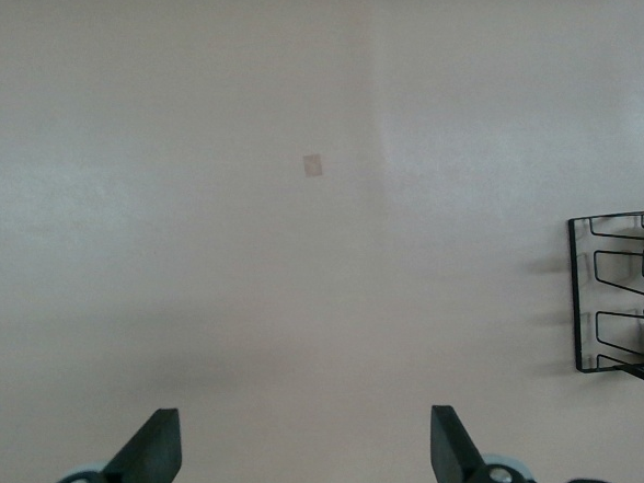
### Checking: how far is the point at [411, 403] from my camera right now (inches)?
around 23.9 inches

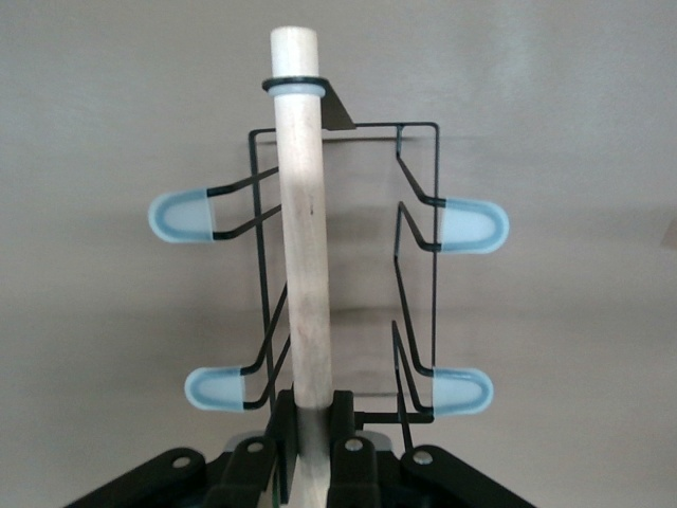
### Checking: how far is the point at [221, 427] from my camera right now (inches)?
around 15.9 inches

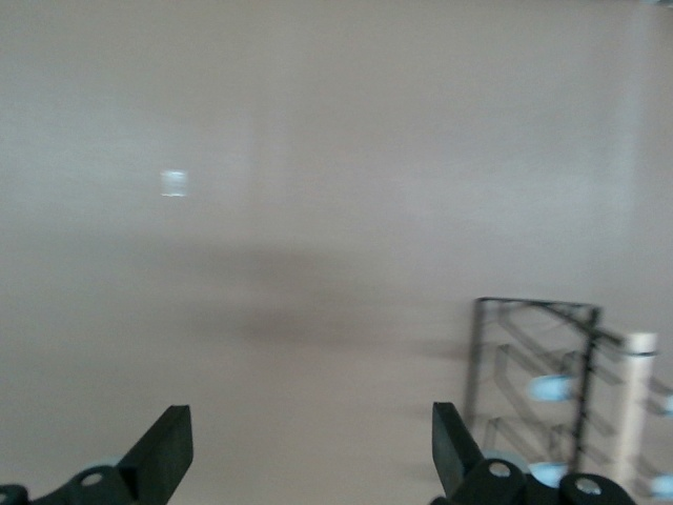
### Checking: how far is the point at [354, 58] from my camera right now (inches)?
around 17.6 inches

